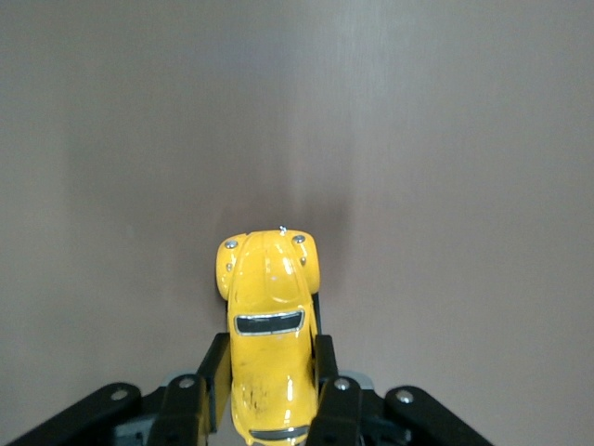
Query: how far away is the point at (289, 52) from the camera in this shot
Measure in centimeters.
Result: 17.6 cm.
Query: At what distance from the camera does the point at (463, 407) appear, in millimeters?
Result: 188 mm.
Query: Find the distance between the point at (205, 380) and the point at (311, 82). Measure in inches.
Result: 5.5 in.
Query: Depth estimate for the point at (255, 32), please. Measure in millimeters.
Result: 175 mm.
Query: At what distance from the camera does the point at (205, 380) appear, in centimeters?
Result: 12.2 cm.
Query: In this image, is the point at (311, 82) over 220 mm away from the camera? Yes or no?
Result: No.
